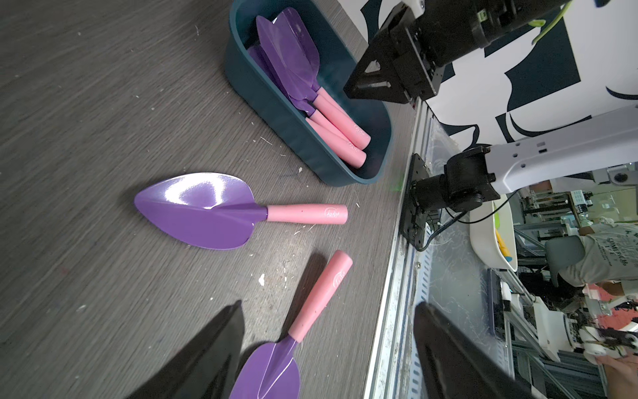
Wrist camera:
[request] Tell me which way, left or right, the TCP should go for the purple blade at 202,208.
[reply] left
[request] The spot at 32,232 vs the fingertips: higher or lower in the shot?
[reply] higher
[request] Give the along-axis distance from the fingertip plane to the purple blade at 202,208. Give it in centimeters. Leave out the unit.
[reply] 11.7
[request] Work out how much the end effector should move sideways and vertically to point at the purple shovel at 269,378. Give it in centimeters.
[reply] 5.3 to the left; 16.0 down
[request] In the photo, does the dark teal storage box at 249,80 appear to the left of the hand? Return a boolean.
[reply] true
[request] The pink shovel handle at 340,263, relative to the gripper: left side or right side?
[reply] right
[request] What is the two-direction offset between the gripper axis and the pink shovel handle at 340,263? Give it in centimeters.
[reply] 1.9 to the right; 10.1 down
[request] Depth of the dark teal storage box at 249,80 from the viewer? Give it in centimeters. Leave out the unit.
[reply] 23.9
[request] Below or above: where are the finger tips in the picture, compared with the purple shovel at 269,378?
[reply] above
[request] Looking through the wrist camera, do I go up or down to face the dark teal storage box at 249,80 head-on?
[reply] up
